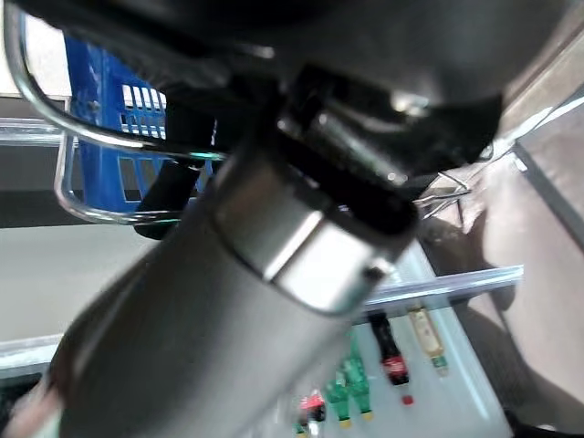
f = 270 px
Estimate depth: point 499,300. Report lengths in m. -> 1.012 m
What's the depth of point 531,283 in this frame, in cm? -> 93.5 cm
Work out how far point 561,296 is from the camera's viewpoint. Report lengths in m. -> 0.865 m
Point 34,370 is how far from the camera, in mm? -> 407 mm
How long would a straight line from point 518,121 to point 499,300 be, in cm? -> 62.1 cm
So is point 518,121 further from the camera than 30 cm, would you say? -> yes
